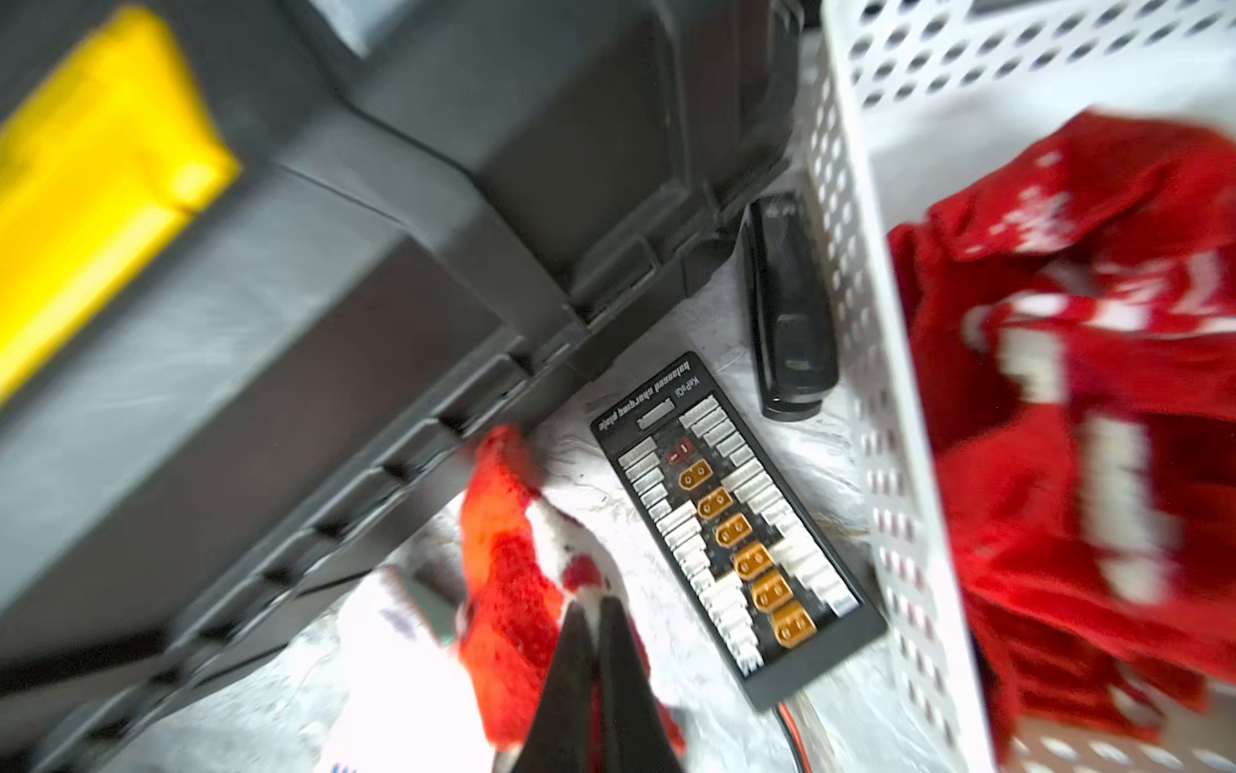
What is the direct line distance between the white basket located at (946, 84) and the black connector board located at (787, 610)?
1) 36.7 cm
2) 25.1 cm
2) 25.1 cm
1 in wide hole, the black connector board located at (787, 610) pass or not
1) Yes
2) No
2) No
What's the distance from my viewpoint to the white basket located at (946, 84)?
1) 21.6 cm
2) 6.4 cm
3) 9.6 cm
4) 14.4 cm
1) 21.6 cm
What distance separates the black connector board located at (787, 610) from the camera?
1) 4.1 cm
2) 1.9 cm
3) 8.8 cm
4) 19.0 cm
4) 19.0 cm
